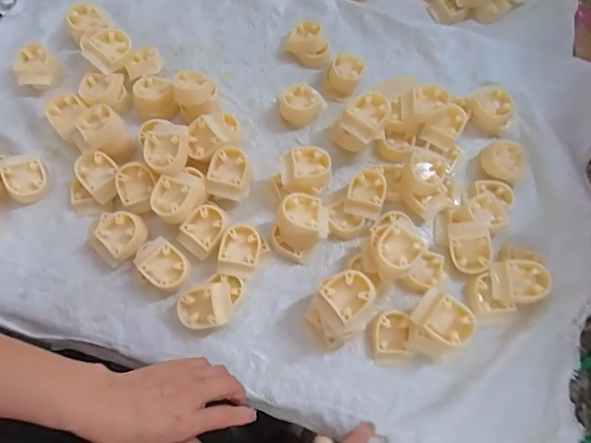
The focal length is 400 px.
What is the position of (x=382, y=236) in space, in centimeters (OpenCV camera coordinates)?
(9.8, 1.6, 44.5)

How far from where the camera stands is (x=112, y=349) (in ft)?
1.49

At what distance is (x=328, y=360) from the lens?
45.8 cm

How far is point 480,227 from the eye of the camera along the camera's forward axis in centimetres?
47.7

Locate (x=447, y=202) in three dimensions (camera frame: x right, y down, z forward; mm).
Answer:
(200, -25, 520)

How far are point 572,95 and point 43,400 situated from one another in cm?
73.2

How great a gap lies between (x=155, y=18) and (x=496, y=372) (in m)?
0.70

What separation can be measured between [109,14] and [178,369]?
1.808 ft

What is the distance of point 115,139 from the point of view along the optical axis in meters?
0.50

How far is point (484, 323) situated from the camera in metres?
0.49

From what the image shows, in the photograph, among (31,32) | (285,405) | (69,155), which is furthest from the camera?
(31,32)

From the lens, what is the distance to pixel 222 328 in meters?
0.47

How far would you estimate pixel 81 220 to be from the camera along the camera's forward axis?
1.665 feet

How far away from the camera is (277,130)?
0.58 meters

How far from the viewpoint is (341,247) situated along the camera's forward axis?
51.2 cm

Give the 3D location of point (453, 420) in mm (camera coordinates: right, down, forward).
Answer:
(172, 217, 431)

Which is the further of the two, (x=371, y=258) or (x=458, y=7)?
(x=458, y=7)

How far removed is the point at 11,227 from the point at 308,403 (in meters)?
0.42

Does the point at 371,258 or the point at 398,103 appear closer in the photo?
the point at 371,258

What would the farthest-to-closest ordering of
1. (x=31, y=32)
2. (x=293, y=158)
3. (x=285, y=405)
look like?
1. (x=31, y=32)
2. (x=293, y=158)
3. (x=285, y=405)

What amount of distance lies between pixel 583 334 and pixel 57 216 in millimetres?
672

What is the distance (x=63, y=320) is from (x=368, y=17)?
61.3 cm
